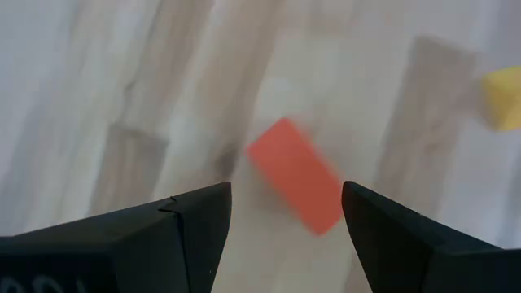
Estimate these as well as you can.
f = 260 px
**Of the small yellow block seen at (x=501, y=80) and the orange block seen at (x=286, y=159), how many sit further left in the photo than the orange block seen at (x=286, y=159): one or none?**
none

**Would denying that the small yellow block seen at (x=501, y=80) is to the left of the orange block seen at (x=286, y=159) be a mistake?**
no

